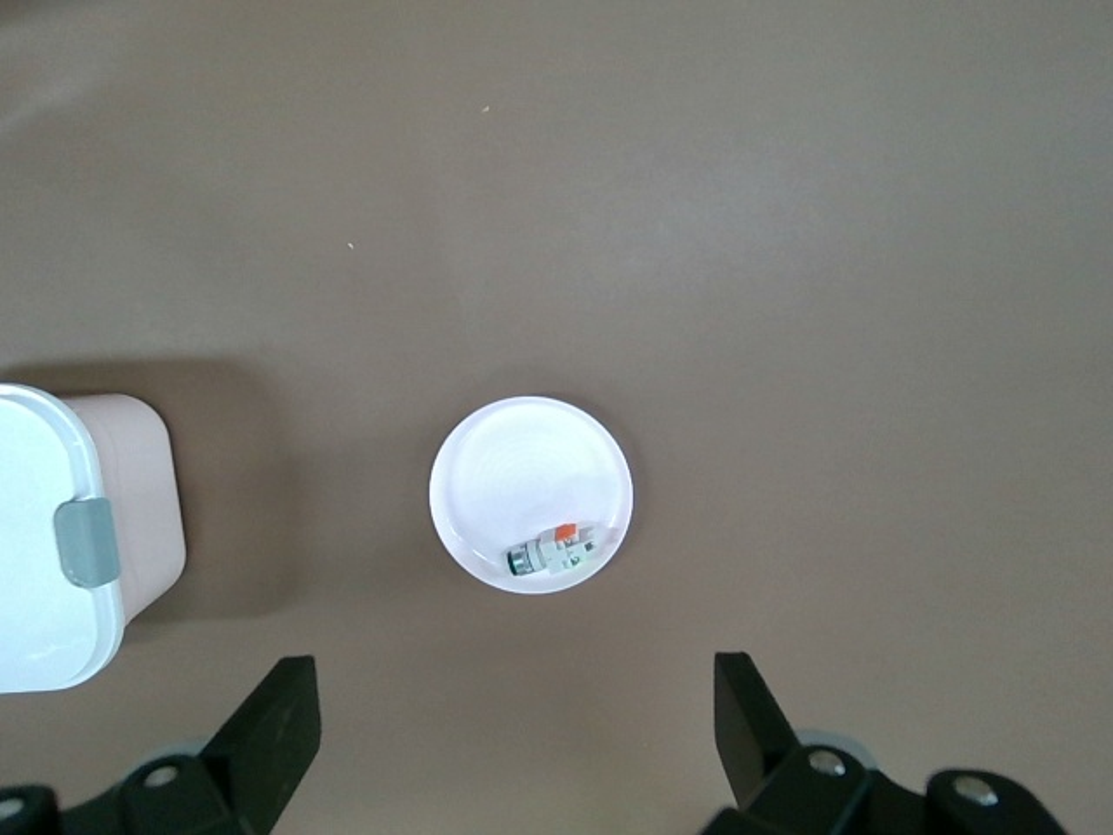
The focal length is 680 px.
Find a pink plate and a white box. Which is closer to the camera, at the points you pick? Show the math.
Pink plate: pixel (522, 468), depth ≈ 61.6 cm
White box: pixel (32, 521), depth ≈ 49.0 cm
Comparison: 49.0 < 61.6
Closer: white box
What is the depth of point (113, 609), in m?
0.505
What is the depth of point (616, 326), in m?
0.597
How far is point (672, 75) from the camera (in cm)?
56.0
